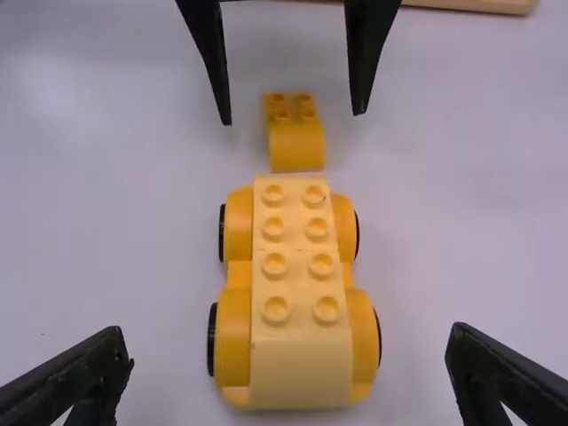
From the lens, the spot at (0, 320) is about fourteen centimetres away.
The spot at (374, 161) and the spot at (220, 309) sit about fourteen centimetres from each other.
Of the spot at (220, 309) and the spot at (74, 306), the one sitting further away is the spot at (74, 306).
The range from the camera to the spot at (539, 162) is twenty-three centimetres.
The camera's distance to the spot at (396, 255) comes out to eighteen centimetres.
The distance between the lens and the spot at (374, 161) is twenty-two centimetres.
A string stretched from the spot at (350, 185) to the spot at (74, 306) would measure fifteen centimetres.
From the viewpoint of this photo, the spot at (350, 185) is twenty centimetres away.
